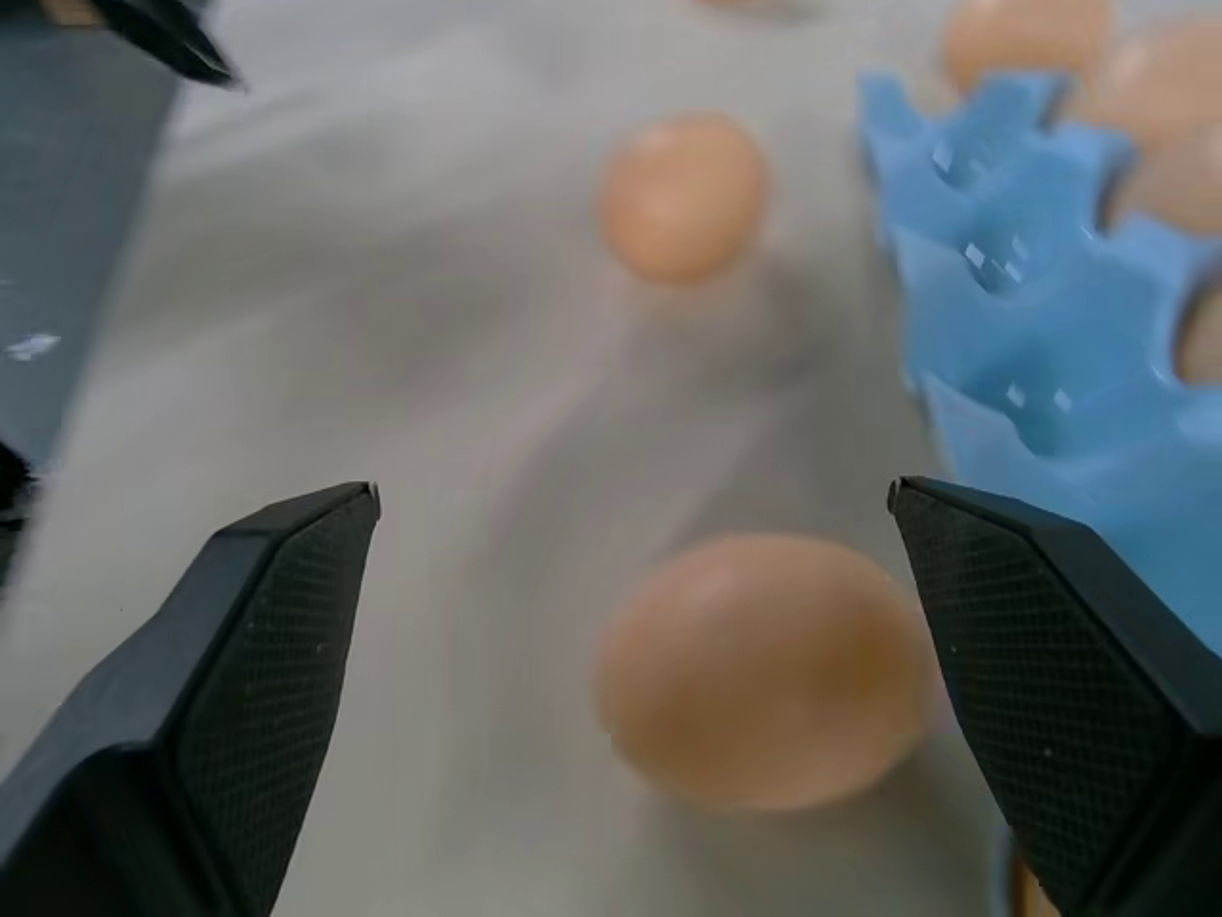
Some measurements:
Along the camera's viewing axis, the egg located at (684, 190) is 18.7 centimeters out.
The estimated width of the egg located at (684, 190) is 4.4 centimeters.
